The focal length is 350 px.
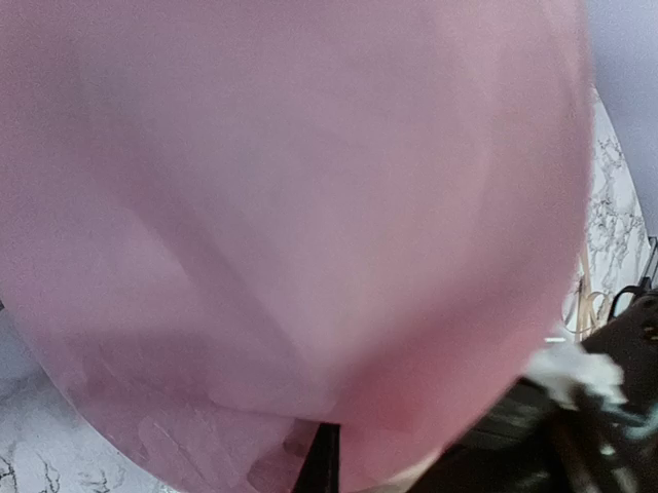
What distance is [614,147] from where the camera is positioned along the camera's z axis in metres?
0.370

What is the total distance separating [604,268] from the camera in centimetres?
30.8

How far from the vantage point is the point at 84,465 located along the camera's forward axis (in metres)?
0.117

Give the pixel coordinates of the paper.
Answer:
(308, 204)

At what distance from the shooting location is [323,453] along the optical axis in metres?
0.073

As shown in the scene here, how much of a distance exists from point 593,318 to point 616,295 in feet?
0.245

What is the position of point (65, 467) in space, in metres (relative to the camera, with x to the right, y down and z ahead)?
(-0.133, 0.105, 0.112)

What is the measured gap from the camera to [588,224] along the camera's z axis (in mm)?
300

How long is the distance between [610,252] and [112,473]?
0.487 meters

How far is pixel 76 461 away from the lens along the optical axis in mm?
115

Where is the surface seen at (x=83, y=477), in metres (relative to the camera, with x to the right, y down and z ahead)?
(-0.124, 0.110, 0.115)

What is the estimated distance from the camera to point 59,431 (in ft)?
0.374

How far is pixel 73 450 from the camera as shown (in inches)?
4.55
